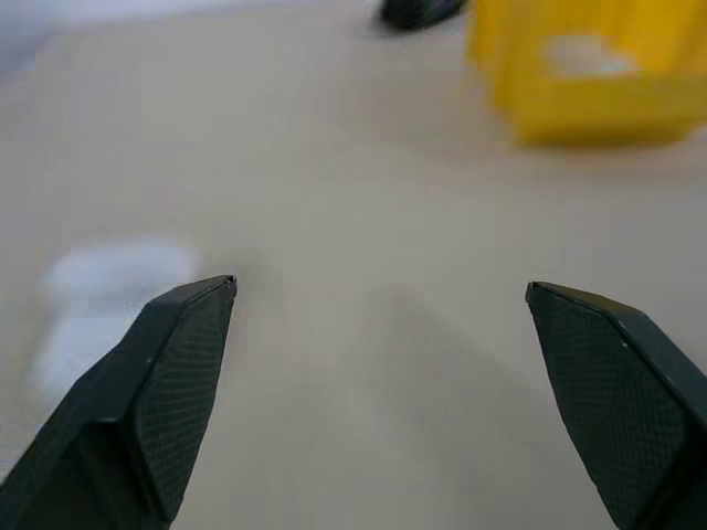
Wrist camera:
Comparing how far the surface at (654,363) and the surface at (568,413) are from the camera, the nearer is the surface at (654,363).
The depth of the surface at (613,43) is 15 inches.
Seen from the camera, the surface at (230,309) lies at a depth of 4 inches.
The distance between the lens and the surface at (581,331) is 3 inches.
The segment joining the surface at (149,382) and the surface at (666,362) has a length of 3 inches.
